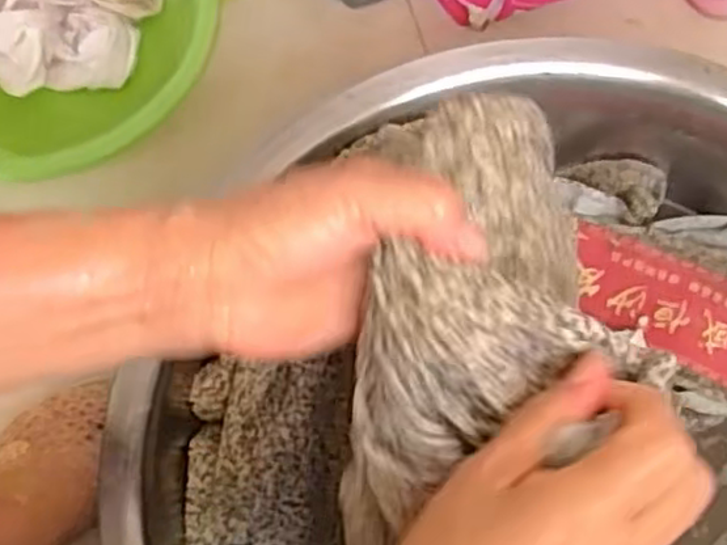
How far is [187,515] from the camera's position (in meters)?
0.534

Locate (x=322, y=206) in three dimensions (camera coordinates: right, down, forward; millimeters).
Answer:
(-14, -24, 321)

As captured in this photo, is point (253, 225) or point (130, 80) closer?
point (253, 225)

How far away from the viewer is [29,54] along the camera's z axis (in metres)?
0.720

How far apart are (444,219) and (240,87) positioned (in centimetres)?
50.3

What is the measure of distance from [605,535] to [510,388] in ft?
0.226

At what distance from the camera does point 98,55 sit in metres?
0.739

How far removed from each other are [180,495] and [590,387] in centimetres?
31.6

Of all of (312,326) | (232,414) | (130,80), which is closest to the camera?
(312,326)

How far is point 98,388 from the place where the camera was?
0.638 m

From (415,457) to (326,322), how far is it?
2.57 inches

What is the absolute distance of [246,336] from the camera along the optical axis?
13.58 inches

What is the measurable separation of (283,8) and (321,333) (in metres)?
0.512

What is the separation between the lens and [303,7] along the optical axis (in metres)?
0.798

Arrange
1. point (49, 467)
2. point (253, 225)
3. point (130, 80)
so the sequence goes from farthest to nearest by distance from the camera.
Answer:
1. point (130, 80)
2. point (49, 467)
3. point (253, 225)

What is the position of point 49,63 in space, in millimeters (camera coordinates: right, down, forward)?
(-258, -172, 745)

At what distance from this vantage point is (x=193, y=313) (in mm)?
335

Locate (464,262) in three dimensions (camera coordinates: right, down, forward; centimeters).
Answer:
(3.8, -0.4, 32.4)

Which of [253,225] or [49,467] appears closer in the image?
[253,225]

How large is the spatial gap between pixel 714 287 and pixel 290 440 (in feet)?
1.056

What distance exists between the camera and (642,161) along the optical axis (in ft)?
2.082

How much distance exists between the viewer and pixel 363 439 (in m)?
0.349
